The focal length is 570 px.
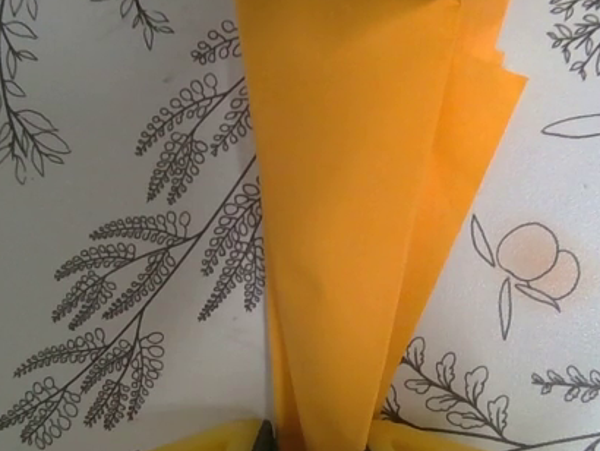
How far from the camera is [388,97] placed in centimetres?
8.8

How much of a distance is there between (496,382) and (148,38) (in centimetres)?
8.0

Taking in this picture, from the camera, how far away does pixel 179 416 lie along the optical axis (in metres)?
0.096

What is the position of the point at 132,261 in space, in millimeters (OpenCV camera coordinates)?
(-28, 6, 96)

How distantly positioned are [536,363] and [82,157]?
0.269 ft

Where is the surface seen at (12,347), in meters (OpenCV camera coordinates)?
(-0.050, 0.021, 0.099)

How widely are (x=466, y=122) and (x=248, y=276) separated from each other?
0.042 metres

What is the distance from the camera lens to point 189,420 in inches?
3.75

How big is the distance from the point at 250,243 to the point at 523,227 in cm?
4.3

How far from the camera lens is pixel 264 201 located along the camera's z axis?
3.63 inches

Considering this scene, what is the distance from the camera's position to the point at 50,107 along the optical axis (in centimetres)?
9.8

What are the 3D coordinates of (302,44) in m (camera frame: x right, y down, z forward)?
(0.000, -0.028, 0.089)

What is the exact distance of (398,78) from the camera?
0.287 feet

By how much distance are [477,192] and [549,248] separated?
0.046 ft

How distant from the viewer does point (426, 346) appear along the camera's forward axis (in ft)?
0.298

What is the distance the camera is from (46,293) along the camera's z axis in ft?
0.322

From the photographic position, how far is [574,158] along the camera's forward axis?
88 millimetres

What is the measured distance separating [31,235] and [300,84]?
0.053 metres
